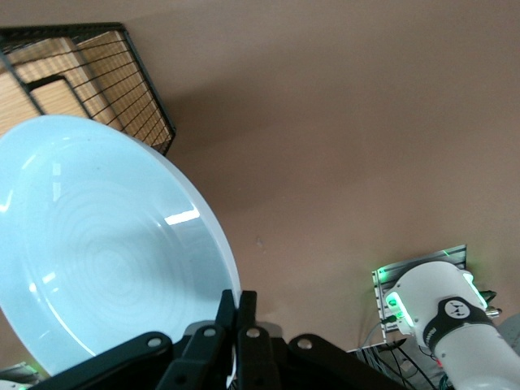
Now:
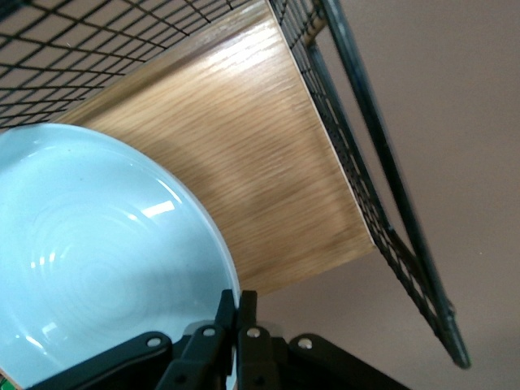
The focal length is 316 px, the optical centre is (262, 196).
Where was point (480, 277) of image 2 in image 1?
[283, 212]
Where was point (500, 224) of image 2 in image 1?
[294, 177]
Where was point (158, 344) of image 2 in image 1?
on the gripper
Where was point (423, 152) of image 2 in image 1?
[239, 122]
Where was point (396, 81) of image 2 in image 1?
[217, 69]
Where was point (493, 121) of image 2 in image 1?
[286, 106]
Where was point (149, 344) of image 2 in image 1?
on the gripper
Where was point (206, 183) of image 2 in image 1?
hidden
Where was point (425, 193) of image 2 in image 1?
[242, 151]
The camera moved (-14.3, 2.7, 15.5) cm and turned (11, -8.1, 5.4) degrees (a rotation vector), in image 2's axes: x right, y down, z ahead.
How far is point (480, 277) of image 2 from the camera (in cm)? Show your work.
Same point in image 1: (283, 212)
Lens distortion: small
Corrected for the turn = (283, 212) rotated by (-11, 8.1, -5.4) degrees = (334, 271)
Shift in x = 334 − 480 = -146 px
Pixels from centre = 334 − 262 = 72 px
Depth = (focal length × move right − pixels from centre × move ahead) ÷ shift = (316 × (-14.3) − 72 × 15.5) ÷ (-146) = (-4518.8 − 1116) ÷ (-146) = -5634.8 ÷ (-146) = 38.6 cm
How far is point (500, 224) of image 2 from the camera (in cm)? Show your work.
Same point in image 1: (294, 177)
Lens distortion: small
Corrected for the turn = (294, 177) rotated by (-11, 8.1, -5.4) degrees = (341, 233)
Shift in x = 341 − 500 = -159 px
Pixels from centre = 341 − 262 = 79 px
Depth = (focal length × move right − pixels from centre × move ahead) ÷ shift = (316 × (-14.3) − 79 × 15.5) ÷ (-159) = (-4518.8 − 1224.5) ÷ (-159) = -5743.3 ÷ (-159) = 36.1 cm
